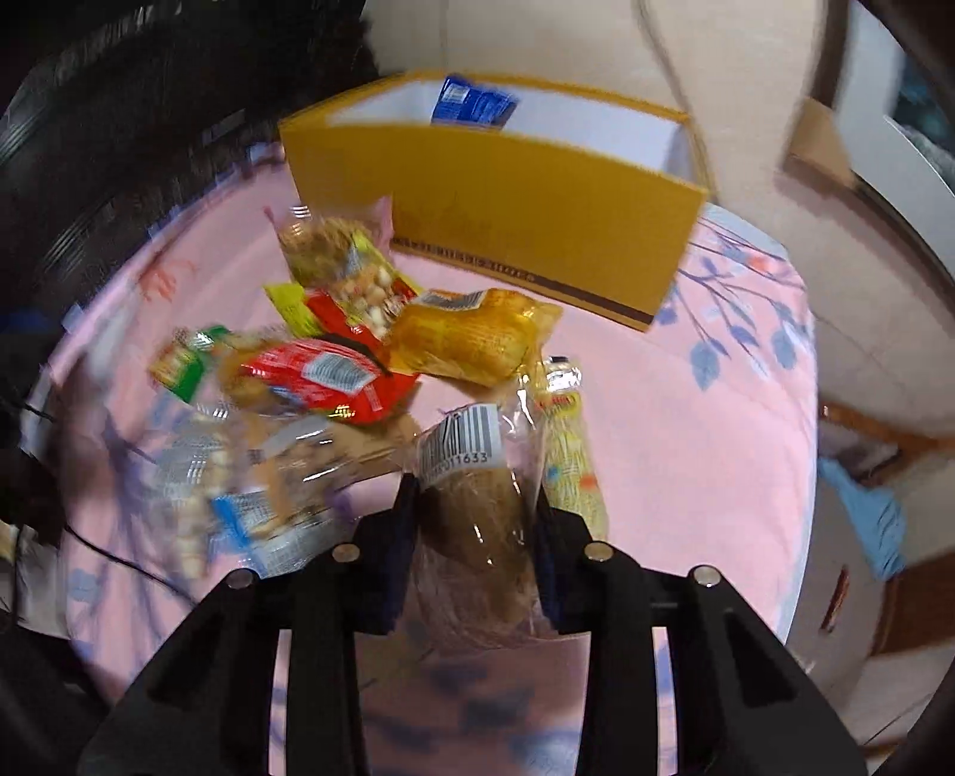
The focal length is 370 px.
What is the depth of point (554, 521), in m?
0.088
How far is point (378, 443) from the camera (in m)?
0.181
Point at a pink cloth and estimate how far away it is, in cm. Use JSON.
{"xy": [701, 407], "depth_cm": 21.3}
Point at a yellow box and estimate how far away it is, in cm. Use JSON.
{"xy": [575, 203], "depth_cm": 18.8}
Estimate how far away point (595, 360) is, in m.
0.235
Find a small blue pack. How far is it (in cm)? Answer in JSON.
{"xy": [462, 103], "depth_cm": 32.3}
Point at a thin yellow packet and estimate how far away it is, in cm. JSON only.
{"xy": [478, 338], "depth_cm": 19.0}
